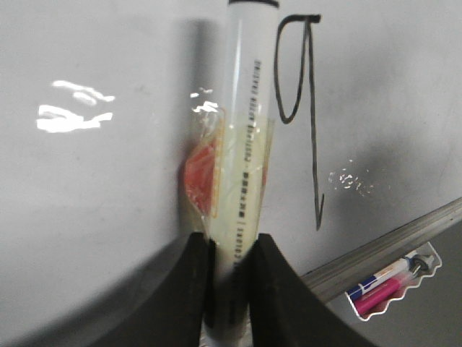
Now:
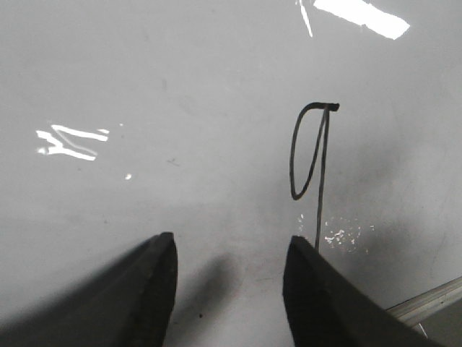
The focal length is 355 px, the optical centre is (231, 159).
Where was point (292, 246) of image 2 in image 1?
on the gripper
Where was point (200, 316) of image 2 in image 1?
hidden
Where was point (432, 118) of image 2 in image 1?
[426, 25]
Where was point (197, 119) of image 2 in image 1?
[161, 40]
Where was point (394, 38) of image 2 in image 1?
out of view
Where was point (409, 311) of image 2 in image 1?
[418, 230]
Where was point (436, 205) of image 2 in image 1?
[438, 120]
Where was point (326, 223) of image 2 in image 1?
[322, 145]
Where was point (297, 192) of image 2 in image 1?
[287, 116]
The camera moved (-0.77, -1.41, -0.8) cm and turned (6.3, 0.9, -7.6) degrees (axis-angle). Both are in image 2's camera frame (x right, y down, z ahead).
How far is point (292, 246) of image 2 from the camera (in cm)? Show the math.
Match in image 1: it moves with the camera, so can't triangulate
Depth by eye ~ 10.4 cm
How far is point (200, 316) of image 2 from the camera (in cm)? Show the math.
Match in image 1: hidden, so can't triangulate
Depth by eye ~ 14.7 cm
